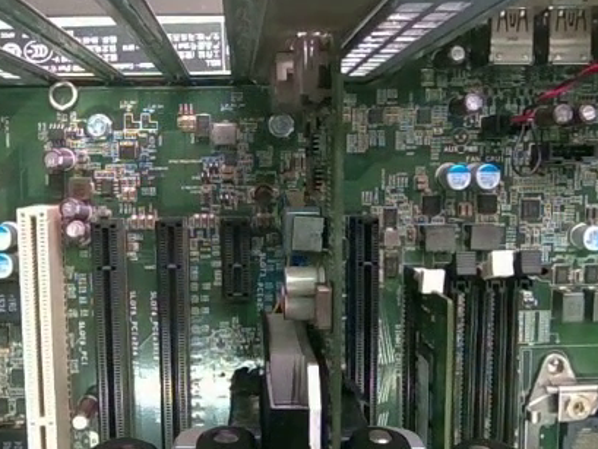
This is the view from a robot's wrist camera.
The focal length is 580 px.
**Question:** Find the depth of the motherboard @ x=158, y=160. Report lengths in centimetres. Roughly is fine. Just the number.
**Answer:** 18

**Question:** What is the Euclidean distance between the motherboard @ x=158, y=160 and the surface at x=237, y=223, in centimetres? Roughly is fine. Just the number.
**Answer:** 3

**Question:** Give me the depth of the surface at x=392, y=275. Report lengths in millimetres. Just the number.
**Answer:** 193

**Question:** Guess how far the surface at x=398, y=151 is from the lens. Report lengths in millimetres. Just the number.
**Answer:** 190

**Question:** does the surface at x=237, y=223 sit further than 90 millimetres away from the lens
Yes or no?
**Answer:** Yes.

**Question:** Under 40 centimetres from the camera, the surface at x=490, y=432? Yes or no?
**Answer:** Yes.

